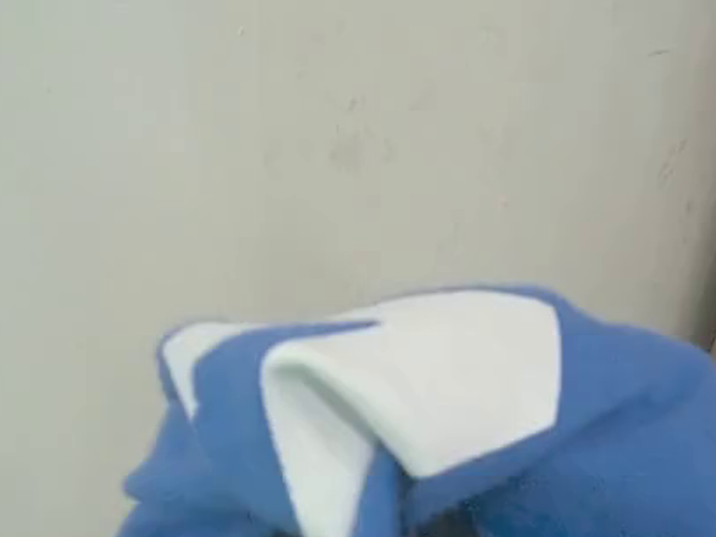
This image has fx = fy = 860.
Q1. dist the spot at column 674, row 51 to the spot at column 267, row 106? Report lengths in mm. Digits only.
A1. 446

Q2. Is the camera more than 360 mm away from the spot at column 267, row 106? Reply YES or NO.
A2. YES

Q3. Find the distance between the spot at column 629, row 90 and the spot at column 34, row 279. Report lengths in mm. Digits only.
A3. 515

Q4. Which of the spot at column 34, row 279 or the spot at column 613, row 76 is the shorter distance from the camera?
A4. spot at column 34, row 279

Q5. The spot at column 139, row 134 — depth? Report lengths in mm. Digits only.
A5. 423

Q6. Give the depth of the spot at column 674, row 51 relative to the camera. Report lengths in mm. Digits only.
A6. 767

